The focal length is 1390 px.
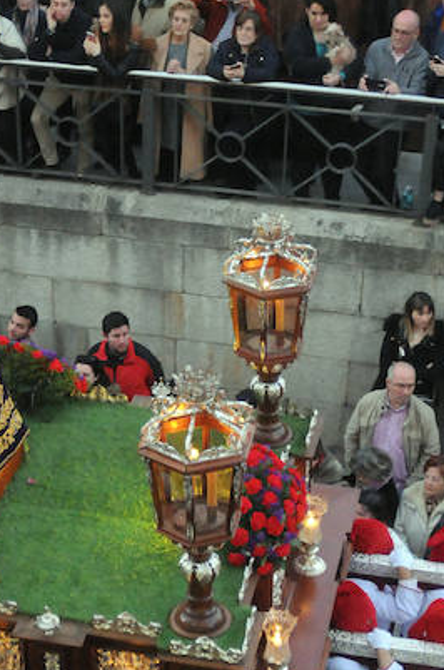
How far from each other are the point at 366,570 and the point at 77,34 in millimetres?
4683

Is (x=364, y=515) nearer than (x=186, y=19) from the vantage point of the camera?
Yes

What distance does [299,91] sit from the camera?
1000 centimetres

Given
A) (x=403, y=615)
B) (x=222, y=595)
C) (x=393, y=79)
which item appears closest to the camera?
(x=222, y=595)

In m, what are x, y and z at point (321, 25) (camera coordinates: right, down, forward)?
(0.70, -2.19, 10.32)

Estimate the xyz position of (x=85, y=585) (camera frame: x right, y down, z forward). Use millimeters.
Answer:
(-651, 1201, 6608)

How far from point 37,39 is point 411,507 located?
4.50 m

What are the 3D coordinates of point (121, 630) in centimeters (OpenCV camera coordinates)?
(-45, 131, 610)

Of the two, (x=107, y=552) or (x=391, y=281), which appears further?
(x=391, y=281)

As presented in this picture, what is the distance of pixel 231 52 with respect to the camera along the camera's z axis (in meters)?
10.2

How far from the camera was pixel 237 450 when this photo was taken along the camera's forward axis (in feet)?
19.1

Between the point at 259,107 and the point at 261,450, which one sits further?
the point at 259,107

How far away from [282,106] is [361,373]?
200cm

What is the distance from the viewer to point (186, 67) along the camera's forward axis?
1037 centimetres

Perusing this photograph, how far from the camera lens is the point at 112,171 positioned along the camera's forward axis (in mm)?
10714

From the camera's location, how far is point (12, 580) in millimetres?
6606

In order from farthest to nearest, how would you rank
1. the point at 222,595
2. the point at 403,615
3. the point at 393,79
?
1. the point at 393,79
2. the point at 403,615
3. the point at 222,595

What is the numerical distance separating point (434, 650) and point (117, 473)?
1.93 meters

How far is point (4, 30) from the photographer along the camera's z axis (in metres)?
10.6

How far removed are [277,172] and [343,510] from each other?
345 cm

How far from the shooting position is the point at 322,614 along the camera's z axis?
724 cm

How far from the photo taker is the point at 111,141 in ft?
36.8

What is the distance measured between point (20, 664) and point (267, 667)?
1208 mm
